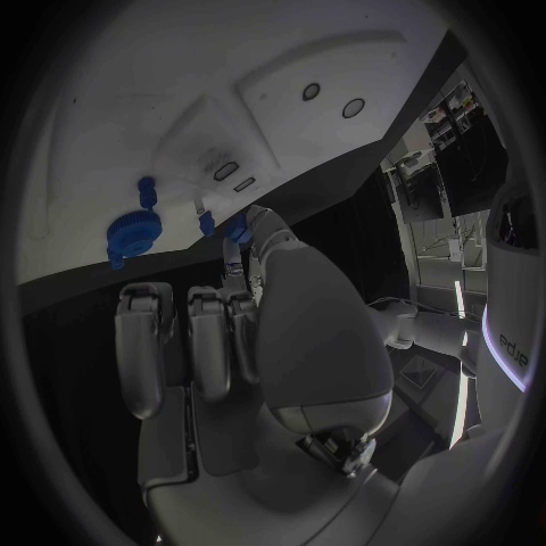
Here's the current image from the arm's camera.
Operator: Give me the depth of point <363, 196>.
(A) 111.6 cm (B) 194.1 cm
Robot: (A) 111.6 cm
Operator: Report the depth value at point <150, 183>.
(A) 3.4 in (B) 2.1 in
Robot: (A) 3.4 in
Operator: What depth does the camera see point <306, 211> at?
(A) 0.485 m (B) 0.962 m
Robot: (A) 0.485 m
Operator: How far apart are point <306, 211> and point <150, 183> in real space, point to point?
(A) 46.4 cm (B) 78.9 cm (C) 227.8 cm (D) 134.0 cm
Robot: (A) 46.4 cm
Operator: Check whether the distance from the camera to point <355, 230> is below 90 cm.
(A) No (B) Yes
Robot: (A) No
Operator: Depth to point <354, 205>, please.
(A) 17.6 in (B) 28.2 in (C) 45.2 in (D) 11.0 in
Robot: (C) 45.2 in
